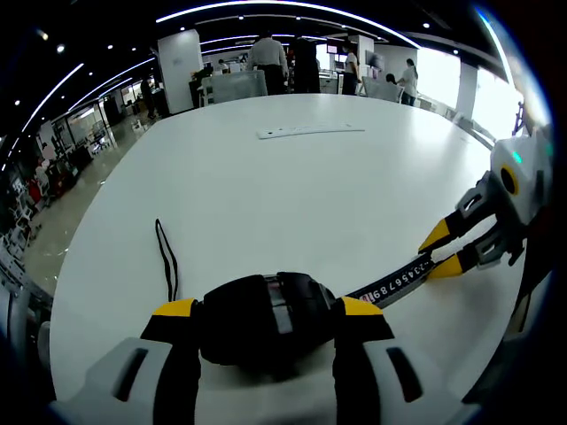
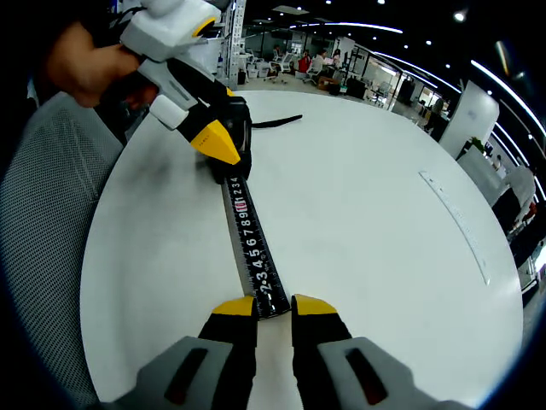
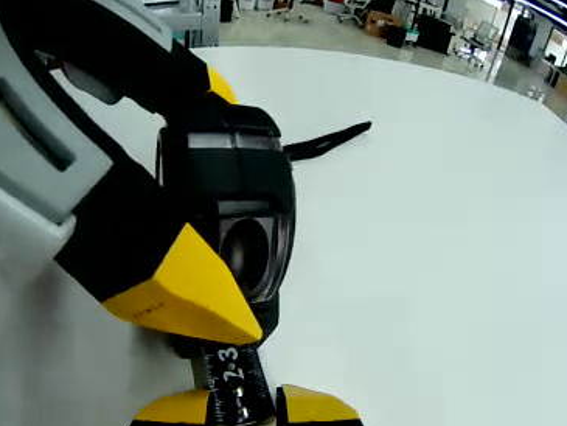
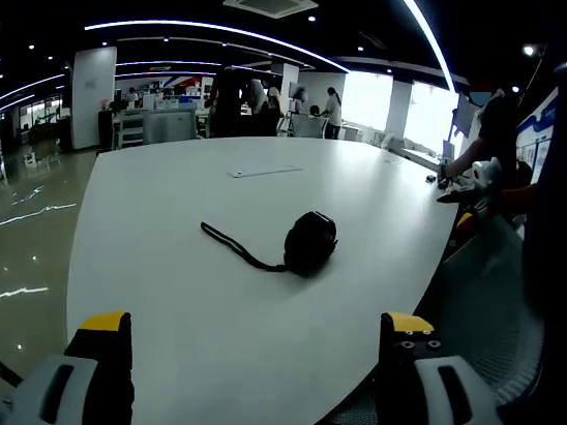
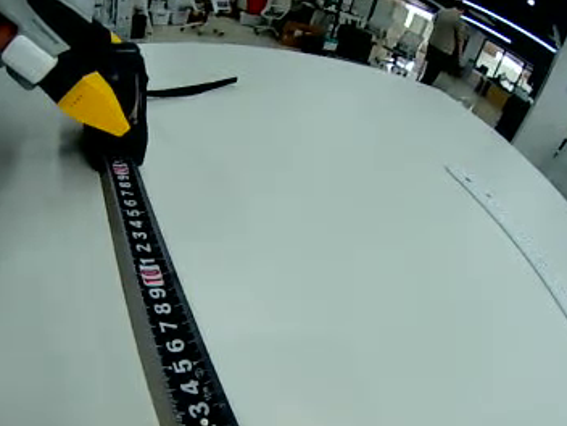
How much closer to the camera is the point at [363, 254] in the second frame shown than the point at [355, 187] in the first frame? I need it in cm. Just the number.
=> 10.3
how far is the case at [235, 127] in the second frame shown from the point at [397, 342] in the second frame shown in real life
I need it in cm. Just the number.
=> 26.1
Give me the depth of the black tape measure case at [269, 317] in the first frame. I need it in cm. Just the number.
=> 8.2
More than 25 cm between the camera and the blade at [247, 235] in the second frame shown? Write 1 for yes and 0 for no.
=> 0
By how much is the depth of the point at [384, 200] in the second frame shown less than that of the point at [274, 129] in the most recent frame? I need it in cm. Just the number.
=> 12.0
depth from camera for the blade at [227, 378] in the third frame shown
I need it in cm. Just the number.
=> 10.8
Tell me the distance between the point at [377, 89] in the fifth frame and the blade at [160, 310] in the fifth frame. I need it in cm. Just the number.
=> 61.7
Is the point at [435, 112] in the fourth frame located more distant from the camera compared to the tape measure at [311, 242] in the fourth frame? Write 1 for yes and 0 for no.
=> 1
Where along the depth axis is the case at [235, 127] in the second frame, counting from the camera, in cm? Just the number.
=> 16.5
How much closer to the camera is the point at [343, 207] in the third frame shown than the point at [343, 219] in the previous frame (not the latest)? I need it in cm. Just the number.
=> 30.3
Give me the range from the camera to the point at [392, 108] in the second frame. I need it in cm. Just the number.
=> 330.2
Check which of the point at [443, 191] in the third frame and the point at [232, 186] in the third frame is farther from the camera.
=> point at [443, 191] in the third frame
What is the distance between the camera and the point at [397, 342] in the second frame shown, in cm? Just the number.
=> 10.3
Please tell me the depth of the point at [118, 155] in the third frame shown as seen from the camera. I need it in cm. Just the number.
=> 7.1
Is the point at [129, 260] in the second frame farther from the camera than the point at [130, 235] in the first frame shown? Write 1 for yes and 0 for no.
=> 0
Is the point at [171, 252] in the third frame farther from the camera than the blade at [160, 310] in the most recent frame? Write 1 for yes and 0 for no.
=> 0
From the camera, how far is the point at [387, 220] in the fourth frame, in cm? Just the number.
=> 54.8
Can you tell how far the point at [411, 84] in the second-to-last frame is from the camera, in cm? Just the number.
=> 408.8
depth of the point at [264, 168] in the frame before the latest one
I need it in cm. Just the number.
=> 75.1
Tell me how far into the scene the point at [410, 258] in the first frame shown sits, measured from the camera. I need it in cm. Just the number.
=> 17.2
